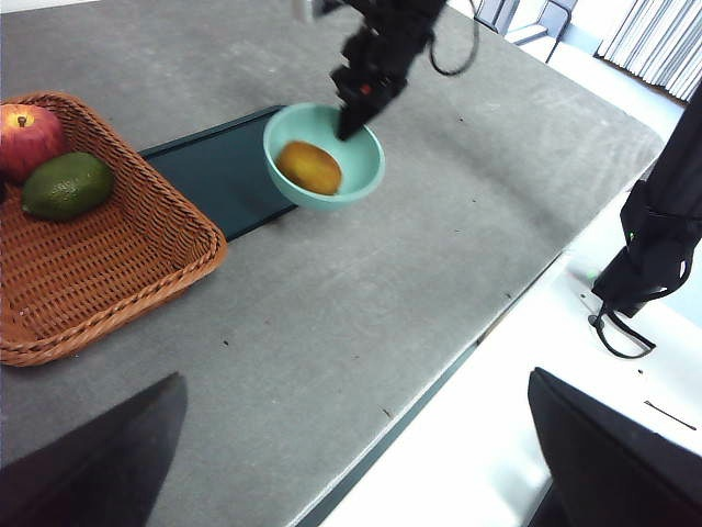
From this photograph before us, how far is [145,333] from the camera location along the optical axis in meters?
0.443

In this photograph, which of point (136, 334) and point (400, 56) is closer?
point (136, 334)

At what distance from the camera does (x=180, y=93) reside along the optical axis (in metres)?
0.683

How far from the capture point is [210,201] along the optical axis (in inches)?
22.14

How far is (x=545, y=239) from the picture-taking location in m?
0.662

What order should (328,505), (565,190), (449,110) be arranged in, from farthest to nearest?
(449,110) > (565,190) > (328,505)

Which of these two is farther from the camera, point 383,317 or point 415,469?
point 383,317

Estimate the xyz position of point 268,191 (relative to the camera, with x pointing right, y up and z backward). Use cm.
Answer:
(-10.9, 8.6, -59.3)

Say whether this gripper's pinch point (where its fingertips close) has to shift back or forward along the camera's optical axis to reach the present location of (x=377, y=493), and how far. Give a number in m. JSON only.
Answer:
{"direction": "forward", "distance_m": 0.277}

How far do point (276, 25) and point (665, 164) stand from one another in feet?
2.189

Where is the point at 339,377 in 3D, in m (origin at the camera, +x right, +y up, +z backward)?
(-0.018, -0.104, -0.460)

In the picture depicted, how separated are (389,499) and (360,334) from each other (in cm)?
15.3

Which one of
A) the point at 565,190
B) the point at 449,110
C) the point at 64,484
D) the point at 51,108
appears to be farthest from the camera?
the point at 449,110

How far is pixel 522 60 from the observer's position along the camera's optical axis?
40.28 inches

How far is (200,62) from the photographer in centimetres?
74.5

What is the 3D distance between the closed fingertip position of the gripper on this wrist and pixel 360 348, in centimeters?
36.5

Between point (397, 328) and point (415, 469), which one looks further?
point (397, 328)

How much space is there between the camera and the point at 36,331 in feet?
1.345

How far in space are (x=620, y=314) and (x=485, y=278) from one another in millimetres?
164

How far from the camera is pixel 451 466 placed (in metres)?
0.428

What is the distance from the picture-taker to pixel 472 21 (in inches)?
43.22

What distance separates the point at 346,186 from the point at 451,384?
0.243m

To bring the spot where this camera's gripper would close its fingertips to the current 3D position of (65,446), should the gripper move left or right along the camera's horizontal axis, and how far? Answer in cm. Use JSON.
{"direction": "left", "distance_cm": 5.2}

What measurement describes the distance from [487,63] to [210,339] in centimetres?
79.6

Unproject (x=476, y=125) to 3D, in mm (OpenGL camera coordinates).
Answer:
(191, 226, -814)

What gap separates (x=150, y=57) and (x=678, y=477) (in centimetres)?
80.6

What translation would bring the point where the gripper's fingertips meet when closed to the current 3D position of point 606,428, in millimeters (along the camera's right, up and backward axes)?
(43, 0, 33)
